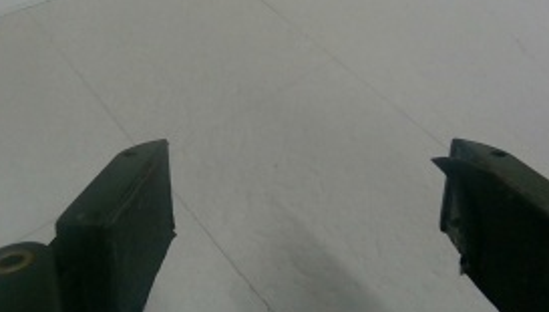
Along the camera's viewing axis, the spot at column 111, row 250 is 6.7 cm out.
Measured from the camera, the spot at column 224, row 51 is 18.6 cm away.
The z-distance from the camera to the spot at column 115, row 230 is 6.7 cm.
